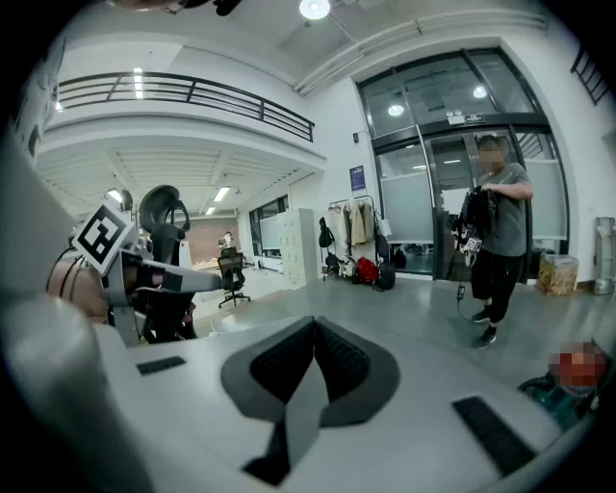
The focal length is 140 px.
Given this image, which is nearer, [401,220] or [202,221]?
[401,220]

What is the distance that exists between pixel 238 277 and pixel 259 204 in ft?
12.905

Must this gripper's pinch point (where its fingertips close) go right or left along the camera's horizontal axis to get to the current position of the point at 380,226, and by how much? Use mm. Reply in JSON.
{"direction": "right", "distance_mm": 1095}

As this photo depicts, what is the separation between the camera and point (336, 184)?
2963 mm

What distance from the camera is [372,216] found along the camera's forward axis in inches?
86.89

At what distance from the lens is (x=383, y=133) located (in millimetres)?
2386

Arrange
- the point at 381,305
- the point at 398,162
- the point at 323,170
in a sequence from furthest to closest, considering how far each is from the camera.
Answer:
1. the point at 323,170
2. the point at 398,162
3. the point at 381,305

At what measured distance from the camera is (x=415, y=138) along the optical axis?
197.4 cm

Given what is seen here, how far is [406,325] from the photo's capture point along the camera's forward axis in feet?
4.116

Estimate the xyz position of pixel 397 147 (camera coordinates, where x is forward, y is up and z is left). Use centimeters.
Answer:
(227.0, 187.6, -164.8)

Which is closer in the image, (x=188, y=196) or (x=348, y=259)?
(x=348, y=259)

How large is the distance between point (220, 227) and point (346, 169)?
6074 millimetres

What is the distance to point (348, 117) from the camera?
248.2cm

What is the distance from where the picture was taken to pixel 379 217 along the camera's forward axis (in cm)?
243.9

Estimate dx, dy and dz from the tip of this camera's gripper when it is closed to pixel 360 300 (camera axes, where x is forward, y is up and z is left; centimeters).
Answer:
(184.4, -76.4, -68.7)

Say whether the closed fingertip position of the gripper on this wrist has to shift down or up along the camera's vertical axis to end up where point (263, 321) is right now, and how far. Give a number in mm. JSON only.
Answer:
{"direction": "down", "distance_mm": 940}

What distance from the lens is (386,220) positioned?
215.5 cm

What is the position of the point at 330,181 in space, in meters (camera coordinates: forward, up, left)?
(3.056, 1.395, -0.388)

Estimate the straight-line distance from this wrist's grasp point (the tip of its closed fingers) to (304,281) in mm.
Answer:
3355

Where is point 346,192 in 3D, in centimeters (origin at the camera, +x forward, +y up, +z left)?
(281.7, 106.4, -69.0)

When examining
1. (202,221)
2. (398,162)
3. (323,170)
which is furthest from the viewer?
(202,221)

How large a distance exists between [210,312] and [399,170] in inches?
174.43

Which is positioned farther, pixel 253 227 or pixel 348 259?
pixel 253 227

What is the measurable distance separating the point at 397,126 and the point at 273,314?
4.000 m

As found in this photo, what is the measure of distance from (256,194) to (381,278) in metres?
5.034

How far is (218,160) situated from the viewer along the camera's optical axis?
2317mm

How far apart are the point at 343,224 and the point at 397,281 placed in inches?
56.95
